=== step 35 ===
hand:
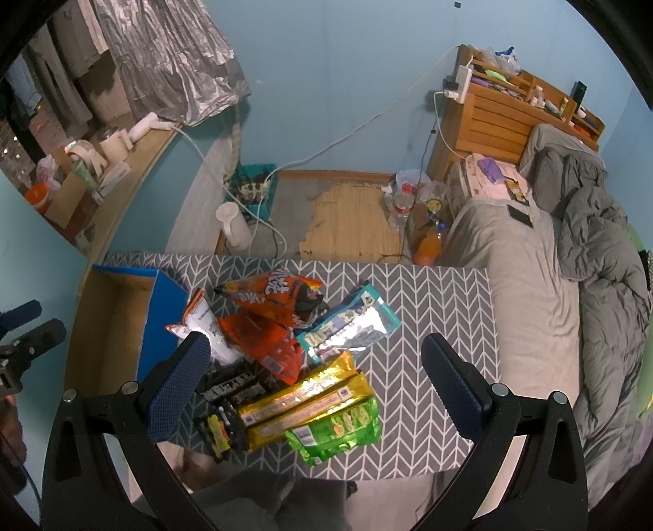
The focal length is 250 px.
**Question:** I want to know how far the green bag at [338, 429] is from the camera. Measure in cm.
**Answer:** Roughly 30.5 centimeters.

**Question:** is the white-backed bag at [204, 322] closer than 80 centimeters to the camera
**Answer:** Yes.

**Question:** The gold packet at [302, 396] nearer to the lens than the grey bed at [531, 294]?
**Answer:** Yes.

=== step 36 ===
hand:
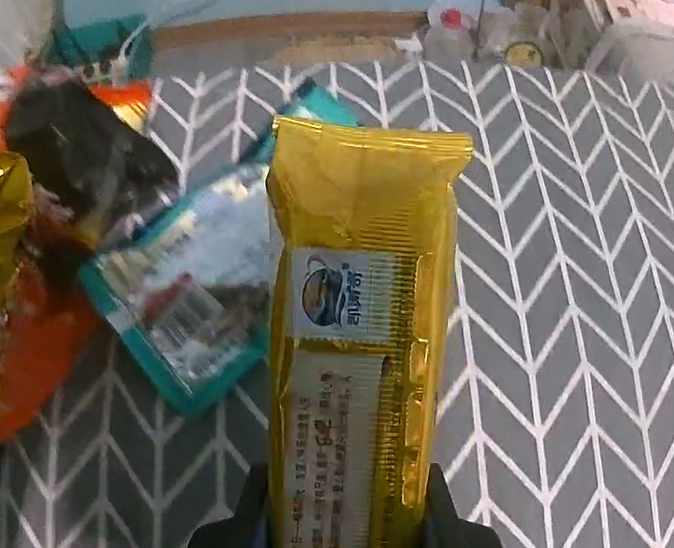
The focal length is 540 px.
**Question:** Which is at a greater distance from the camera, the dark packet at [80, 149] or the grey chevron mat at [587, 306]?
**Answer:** The grey chevron mat.

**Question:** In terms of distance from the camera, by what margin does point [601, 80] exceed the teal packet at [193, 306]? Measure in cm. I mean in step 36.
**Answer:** Roughly 9.3 centimeters.

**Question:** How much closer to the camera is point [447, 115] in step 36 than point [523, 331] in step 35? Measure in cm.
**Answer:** 29.1 centimeters.

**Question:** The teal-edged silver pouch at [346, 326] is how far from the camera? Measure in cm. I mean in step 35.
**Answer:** Roughly 39.7 centimeters.

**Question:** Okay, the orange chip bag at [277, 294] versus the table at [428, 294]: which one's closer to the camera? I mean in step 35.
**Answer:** The orange chip bag.

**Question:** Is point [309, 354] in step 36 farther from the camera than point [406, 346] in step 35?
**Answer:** No.

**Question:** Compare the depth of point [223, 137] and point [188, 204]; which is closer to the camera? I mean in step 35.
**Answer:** Point [188, 204].

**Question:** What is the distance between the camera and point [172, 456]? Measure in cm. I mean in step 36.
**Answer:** Roughly 21.3 centimeters.

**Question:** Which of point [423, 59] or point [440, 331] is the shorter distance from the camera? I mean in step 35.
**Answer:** Point [440, 331].

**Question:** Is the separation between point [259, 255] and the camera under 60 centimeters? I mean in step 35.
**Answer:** No.

